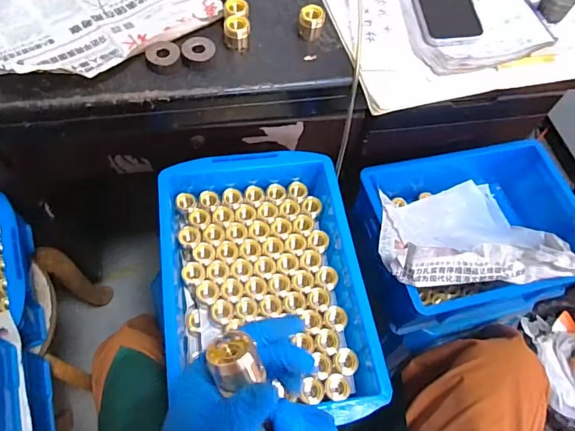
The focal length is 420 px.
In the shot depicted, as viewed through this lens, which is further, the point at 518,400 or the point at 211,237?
the point at 211,237

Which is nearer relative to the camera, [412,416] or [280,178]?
[412,416]

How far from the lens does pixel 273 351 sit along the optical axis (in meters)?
0.273

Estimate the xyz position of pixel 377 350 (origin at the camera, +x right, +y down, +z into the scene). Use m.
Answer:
(0.101, 0.155, 0.478)

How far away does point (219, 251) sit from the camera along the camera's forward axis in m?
0.575

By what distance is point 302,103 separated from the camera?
56.4 centimetres

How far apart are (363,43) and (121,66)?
299 millimetres

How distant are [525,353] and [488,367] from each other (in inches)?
2.33

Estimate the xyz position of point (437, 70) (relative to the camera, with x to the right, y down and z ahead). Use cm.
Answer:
(18.4, -17.6, 54.7)

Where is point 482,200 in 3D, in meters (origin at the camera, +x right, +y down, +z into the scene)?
(0.363, -0.023, 0.817)

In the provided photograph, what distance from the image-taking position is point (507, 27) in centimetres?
58.3

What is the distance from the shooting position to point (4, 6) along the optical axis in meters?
0.542

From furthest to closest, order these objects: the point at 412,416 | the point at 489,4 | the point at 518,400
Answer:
the point at 489,4 > the point at 412,416 > the point at 518,400

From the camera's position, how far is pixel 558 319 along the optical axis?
985mm

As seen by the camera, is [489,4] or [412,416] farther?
[489,4]

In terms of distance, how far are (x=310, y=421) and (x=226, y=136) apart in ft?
1.654

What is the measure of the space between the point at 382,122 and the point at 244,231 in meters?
0.329

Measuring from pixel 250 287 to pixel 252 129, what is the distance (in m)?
0.279

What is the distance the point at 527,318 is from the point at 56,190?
982 millimetres

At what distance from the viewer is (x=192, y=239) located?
57.7 centimetres

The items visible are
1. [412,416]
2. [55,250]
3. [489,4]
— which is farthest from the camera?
[55,250]

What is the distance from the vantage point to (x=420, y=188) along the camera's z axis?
0.807 metres

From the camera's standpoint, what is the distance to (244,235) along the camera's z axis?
592 millimetres
